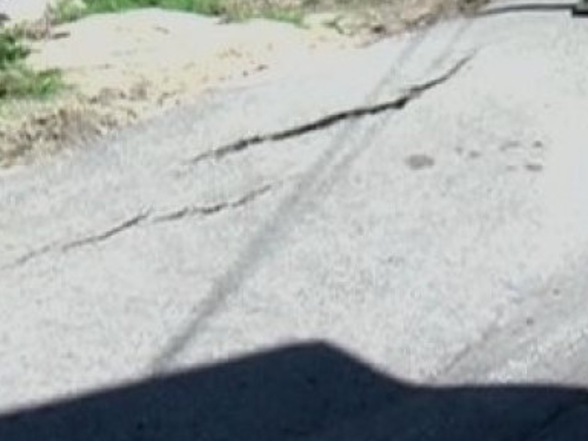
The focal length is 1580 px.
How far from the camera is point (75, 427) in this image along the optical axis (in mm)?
5609

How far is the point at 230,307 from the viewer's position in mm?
6535

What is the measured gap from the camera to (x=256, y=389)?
5.89m

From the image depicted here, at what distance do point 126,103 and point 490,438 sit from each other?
4.06 metres

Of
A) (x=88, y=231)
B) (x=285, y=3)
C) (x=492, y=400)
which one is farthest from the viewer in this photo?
(x=285, y=3)

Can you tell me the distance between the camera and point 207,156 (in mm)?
8028

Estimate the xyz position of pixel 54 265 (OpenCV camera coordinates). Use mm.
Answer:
(-1028, 192, 6855)

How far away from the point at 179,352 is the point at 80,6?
297 inches

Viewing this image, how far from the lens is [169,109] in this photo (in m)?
8.72

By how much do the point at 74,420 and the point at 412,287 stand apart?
170cm

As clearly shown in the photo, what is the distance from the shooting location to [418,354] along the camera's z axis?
614cm

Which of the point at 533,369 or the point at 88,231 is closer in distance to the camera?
the point at 533,369

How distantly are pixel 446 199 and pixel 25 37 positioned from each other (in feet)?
16.5

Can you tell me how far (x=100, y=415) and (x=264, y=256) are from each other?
151cm

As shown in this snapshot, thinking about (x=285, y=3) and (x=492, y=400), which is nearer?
(x=492, y=400)

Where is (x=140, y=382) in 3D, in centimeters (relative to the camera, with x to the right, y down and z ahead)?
(-57, 60, 593)

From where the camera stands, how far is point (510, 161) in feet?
26.4

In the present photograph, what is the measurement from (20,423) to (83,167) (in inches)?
96.7

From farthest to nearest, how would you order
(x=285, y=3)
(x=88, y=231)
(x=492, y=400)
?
1. (x=285, y=3)
2. (x=88, y=231)
3. (x=492, y=400)

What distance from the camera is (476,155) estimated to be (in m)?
8.13

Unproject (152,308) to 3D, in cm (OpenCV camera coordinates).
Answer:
(-58, 36, 651)

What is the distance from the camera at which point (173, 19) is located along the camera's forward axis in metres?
11.0
